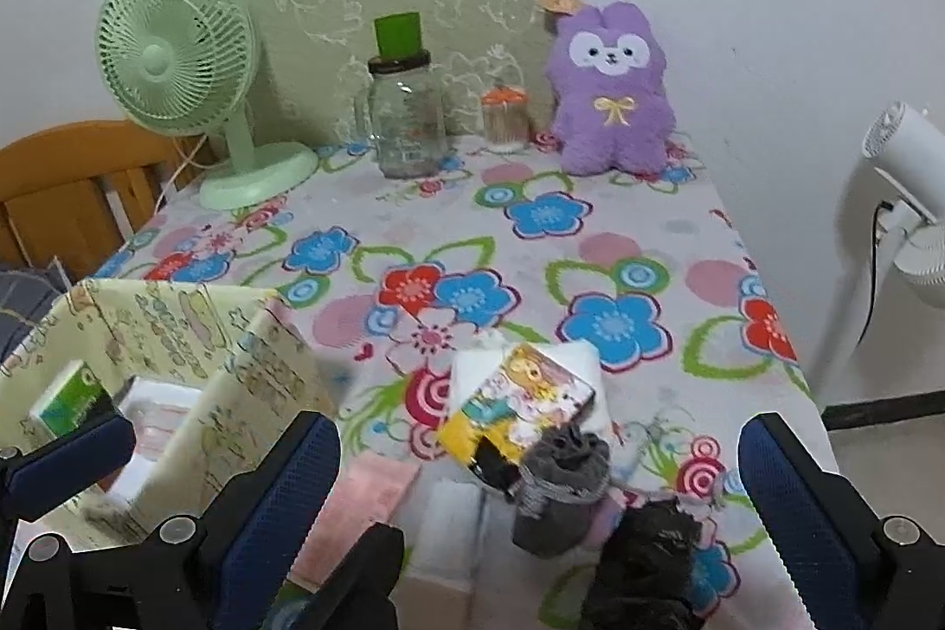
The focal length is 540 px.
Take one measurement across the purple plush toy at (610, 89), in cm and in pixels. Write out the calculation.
True size ≈ 12.0 cm
Edge pixels: (556, 94), (662, 86)
Apparent size = √((662 − 556)² + (94 − 86)²) = 106 px
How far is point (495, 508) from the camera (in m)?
0.26
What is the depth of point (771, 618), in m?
0.19
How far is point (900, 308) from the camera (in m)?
0.87
